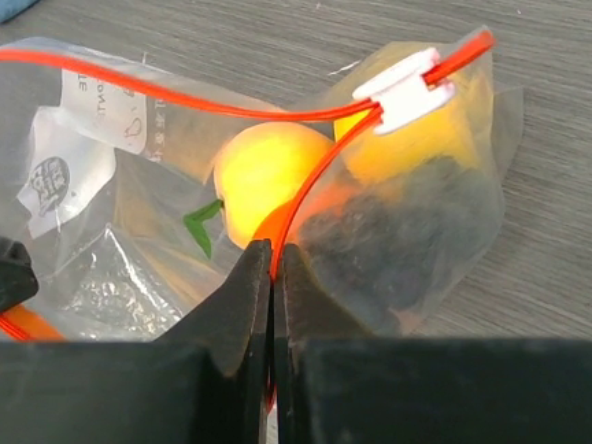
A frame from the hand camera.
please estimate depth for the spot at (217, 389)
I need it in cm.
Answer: 4.4
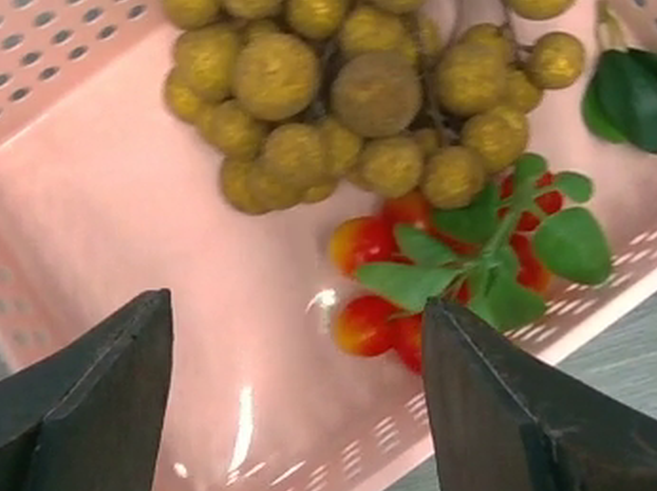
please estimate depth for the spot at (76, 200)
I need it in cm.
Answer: 31.5
